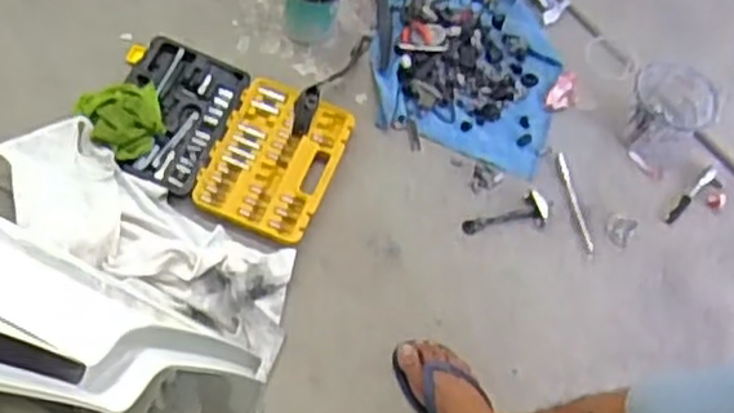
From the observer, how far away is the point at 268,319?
134.4cm

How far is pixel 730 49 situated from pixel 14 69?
4.578ft

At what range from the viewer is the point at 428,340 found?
1.40m

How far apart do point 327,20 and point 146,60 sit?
357 millimetres

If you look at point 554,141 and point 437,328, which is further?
point 554,141

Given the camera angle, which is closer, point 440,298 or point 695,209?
point 440,298

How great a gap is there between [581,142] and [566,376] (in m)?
0.47

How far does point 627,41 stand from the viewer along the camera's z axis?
1800 millimetres

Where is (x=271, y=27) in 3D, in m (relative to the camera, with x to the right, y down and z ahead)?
(-0.186, -0.342, 1.658)

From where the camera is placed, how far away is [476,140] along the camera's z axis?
1603 mm

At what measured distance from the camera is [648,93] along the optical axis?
1.68 metres

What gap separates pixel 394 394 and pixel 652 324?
1.479 ft

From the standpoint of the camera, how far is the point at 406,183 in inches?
59.93

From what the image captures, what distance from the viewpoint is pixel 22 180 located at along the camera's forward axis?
52.10 inches

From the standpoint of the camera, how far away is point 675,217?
5.240 feet

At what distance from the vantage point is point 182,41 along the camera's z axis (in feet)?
5.12

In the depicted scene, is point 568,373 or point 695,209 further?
point 695,209

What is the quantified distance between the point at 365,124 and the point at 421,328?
38.4 cm

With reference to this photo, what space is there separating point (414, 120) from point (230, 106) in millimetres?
336

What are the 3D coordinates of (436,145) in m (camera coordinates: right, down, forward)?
(0.120, -0.108, 1.577)

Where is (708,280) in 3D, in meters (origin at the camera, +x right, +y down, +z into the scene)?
(0.573, 0.127, 1.553)
